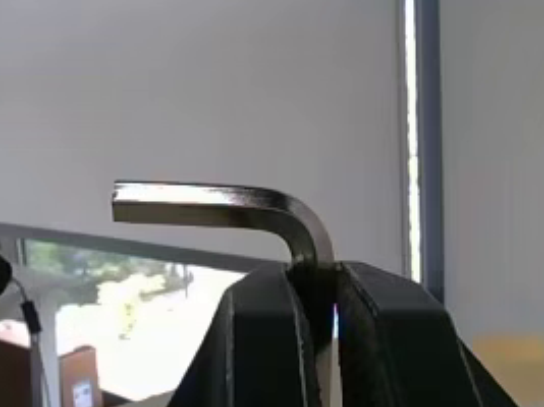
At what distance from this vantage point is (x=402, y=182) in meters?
1.02

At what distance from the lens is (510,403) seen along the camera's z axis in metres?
0.07

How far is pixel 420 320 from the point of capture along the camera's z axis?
7.7cm

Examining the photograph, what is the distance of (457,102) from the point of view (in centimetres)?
97.0

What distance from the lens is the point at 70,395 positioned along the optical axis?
123.6cm

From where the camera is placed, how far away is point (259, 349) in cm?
7.3

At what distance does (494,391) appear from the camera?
0.236 ft
